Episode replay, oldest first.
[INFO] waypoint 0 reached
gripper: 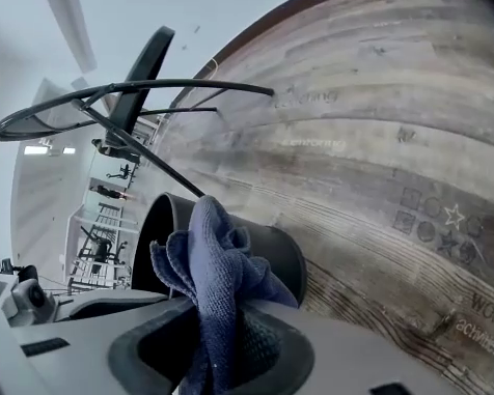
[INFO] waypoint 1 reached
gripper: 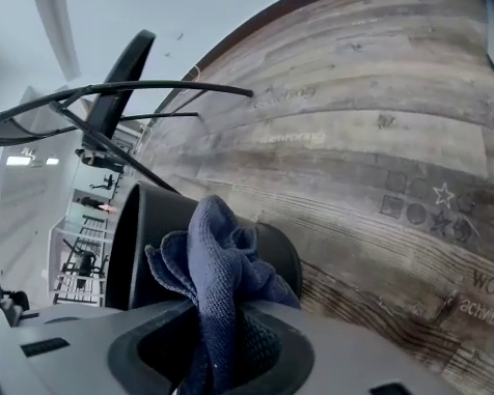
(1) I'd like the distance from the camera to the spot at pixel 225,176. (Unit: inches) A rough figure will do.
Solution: Approximately 19 inches
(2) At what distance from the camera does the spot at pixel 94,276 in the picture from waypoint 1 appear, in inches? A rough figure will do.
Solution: Approximately 61 inches
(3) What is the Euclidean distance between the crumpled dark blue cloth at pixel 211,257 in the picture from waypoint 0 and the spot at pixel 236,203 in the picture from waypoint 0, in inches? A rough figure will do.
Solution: Approximately 16 inches
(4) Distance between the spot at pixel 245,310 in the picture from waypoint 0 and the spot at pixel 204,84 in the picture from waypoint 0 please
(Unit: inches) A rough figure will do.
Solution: Approximately 20 inches
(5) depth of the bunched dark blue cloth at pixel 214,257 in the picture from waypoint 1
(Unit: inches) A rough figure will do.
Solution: Approximately 3 inches
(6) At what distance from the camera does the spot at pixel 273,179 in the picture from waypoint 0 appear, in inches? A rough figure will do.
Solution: Approximately 16 inches
